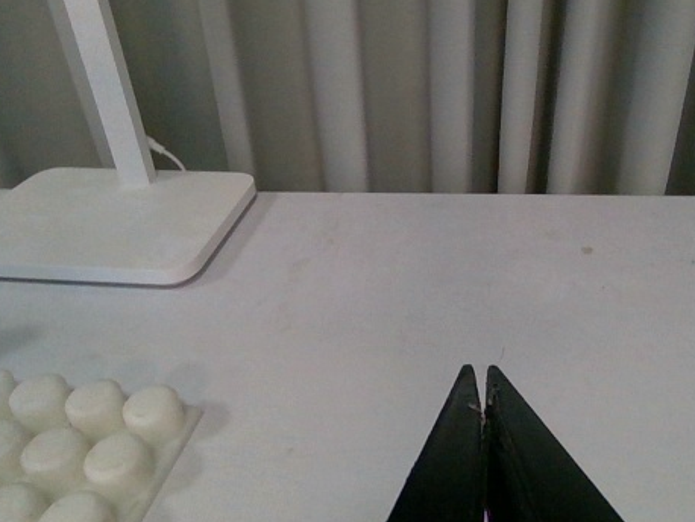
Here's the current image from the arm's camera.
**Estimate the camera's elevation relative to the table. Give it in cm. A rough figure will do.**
24 centimetres.

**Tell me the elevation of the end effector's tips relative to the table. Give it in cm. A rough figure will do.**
17 centimetres.

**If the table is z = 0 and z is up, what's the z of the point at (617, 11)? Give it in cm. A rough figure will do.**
15 centimetres.

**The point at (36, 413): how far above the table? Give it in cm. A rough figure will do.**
2 centimetres.

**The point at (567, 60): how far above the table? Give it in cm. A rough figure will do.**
12 centimetres.

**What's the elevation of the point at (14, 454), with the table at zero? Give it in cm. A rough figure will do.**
2 centimetres.

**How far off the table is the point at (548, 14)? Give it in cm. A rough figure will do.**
15 centimetres.

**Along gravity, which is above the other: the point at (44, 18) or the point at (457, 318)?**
The point at (44, 18).

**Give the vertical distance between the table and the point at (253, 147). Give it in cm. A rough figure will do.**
3 centimetres.

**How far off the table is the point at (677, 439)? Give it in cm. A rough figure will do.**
0 centimetres.

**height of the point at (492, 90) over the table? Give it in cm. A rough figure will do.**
9 centimetres.

